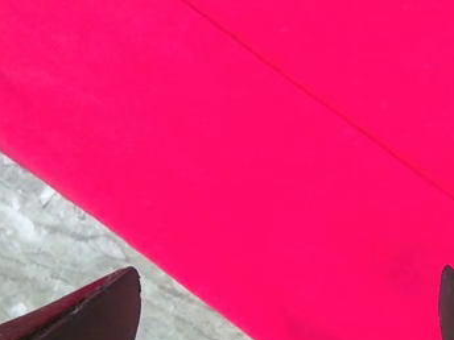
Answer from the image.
tcp to the red cloth at (296, 110) along the approach axis, how far
1. 107 millimeters
2. 25 millimeters
3. 52 millimeters
4. 12 millimeters
=> 1
